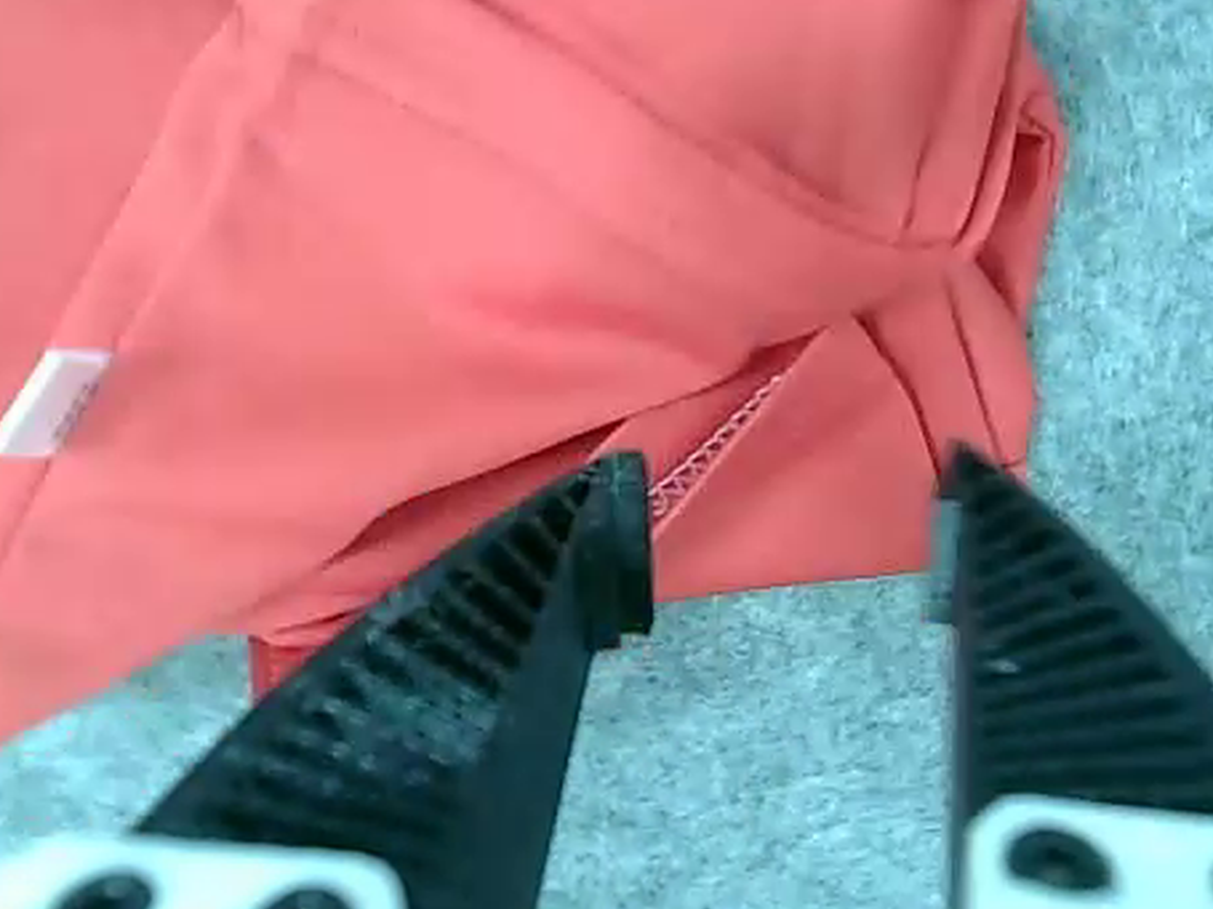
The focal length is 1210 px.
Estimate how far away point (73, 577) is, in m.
0.192
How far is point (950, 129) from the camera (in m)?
0.191
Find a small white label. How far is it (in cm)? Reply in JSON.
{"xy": [46, 403], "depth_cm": 18.8}
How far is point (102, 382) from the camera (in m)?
0.190
